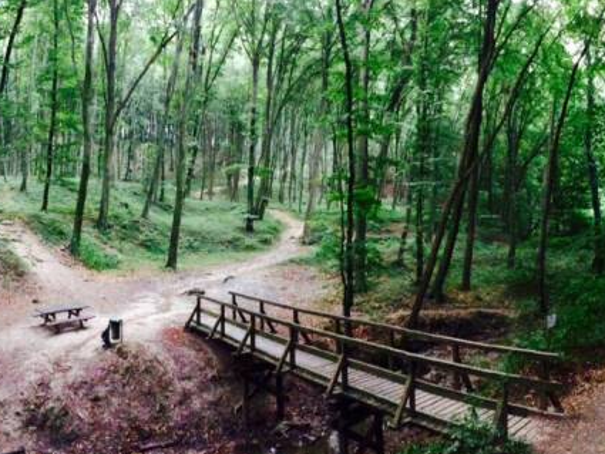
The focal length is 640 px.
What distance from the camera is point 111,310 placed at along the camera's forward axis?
17853 millimetres

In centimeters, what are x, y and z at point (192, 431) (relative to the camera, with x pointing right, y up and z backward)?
(-207, -398, -1272)

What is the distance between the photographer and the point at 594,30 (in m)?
12.6

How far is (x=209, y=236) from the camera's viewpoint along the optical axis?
95.8 feet

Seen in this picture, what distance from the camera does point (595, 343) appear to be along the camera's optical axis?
11.0m

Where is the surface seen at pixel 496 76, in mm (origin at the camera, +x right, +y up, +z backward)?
(5256, 4068, -16720)

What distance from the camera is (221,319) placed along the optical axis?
1467 centimetres

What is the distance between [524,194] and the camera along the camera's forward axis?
2631 centimetres

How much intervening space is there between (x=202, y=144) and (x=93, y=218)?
48.2 feet

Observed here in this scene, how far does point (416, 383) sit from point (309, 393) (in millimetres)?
5511

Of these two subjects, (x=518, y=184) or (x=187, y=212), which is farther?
(x=187, y=212)

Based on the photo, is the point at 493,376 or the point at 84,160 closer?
the point at 493,376

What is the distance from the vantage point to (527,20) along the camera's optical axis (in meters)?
14.7

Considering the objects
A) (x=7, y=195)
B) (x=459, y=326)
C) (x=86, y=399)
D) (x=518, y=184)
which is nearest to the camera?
(x=86, y=399)

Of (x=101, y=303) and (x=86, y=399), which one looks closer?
(x=86, y=399)

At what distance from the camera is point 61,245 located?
78.7 ft

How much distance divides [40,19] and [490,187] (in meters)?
20.9

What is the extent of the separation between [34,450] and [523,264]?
48.2ft

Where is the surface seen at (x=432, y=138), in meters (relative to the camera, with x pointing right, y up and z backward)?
(3.92, 2.64, -18.76)

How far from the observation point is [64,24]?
2811 cm

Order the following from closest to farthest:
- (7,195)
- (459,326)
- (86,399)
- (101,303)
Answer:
(86,399) < (459,326) < (101,303) < (7,195)

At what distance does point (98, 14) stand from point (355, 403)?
20226mm

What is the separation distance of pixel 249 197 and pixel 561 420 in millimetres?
23297
